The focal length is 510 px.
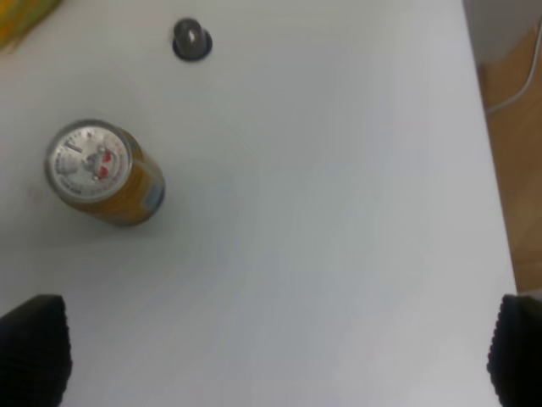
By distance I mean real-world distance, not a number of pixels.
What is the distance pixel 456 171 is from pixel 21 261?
1.213 feet

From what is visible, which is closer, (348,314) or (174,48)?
(348,314)

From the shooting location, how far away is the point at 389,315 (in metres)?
0.42

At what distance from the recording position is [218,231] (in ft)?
1.42

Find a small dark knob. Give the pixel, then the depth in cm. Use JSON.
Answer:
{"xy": [191, 39], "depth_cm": 44.7}

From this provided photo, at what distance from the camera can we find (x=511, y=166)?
137.9 cm

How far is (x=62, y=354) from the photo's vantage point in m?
0.12

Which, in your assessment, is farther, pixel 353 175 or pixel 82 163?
pixel 353 175

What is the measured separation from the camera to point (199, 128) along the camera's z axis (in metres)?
0.45

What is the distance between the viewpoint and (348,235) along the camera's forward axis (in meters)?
0.43

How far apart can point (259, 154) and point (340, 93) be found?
92mm

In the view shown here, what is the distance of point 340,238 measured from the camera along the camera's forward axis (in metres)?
0.43

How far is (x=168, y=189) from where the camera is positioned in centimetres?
44.0

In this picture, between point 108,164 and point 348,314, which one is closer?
point 108,164

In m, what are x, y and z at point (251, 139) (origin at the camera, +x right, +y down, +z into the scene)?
(-0.019, -0.057, 0.452)

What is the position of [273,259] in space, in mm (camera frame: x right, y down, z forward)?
(1, 45, 426)

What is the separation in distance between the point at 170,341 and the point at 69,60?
0.870 feet

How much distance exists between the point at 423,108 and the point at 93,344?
1.118 feet
